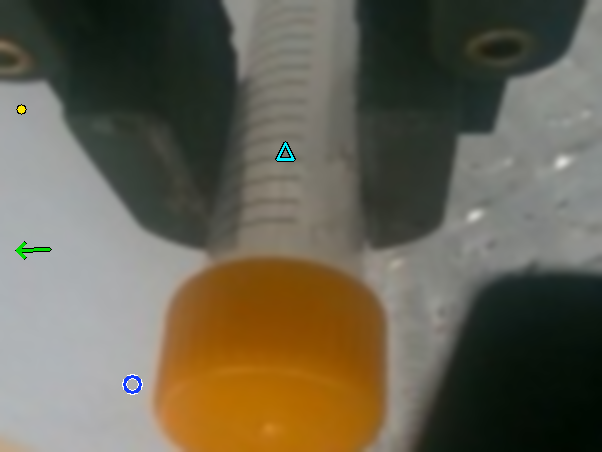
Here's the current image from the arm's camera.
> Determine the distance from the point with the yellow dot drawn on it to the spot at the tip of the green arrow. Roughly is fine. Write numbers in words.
seven centimetres
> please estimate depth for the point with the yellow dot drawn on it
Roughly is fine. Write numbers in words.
twenty-five centimetres
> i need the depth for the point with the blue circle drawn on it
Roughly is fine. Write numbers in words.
thirty-five centimetres
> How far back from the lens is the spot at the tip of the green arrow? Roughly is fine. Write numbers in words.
thirty centimetres
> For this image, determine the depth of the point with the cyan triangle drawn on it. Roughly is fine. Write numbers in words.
eight centimetres
